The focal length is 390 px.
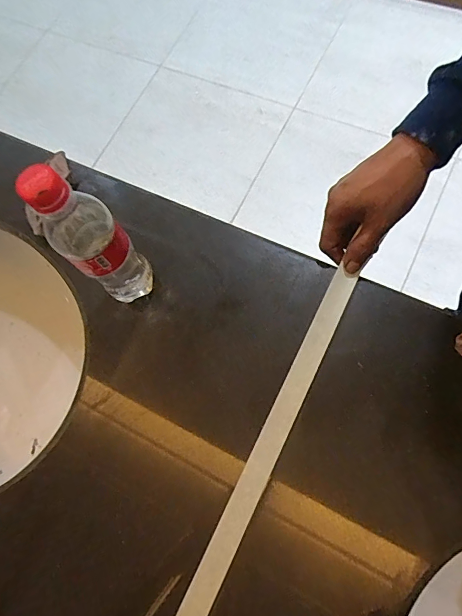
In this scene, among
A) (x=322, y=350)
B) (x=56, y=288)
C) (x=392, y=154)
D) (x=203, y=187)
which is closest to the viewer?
(x=392, y=154)

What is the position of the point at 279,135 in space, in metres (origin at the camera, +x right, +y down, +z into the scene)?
(0.181, -0.647, 1.464)

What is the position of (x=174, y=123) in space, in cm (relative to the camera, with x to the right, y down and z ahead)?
(-22.0, -71.6, 151.3)

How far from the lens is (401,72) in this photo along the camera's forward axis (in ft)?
5.171

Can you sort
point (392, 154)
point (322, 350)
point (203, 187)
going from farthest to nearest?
point (203, 187) > point (322, 350) > point (392, 154)

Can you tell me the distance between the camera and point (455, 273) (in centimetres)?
126.0

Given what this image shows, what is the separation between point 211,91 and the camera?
159.3 cm

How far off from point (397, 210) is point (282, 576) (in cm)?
36.3

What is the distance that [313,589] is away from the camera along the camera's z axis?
1.181 ft

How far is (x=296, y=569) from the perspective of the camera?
0.370 m

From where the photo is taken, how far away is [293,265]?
436 mm

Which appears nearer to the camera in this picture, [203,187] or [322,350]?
[322,350]

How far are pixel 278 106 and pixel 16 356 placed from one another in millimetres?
1367

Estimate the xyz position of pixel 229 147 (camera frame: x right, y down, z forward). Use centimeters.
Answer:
(-0.5, -61.4, 149.4)

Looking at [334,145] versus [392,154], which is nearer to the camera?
[392,154]

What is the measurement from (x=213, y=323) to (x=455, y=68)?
1.064ft

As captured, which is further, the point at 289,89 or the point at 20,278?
the point at 289,89

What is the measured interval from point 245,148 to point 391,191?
1234 mm

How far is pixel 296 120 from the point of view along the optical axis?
1495 millimetres

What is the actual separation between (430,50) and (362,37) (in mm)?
286

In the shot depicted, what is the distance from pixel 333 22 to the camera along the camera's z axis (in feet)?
5.428

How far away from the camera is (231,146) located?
1.498 meters

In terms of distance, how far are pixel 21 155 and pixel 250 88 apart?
133.5 centimetres
